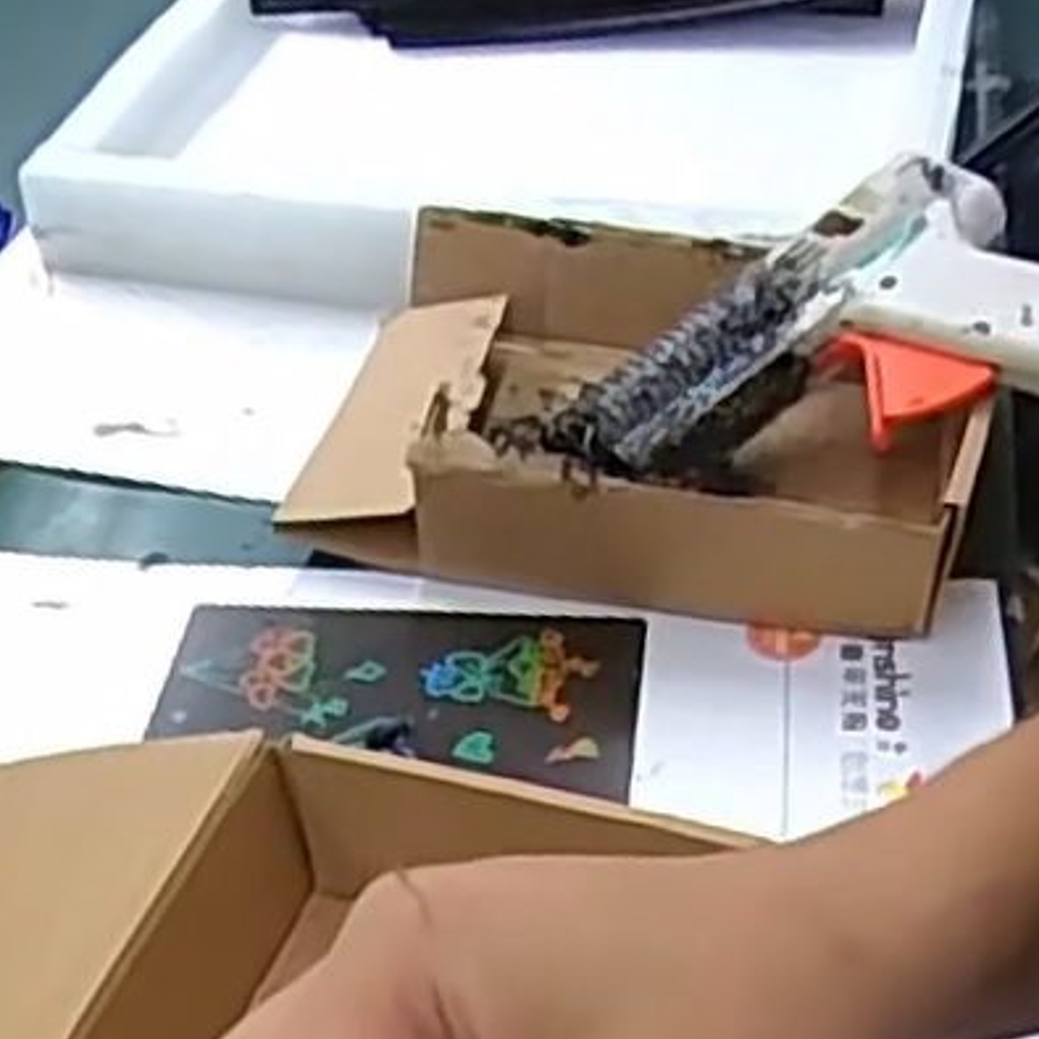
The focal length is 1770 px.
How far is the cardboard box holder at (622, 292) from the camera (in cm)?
59.8
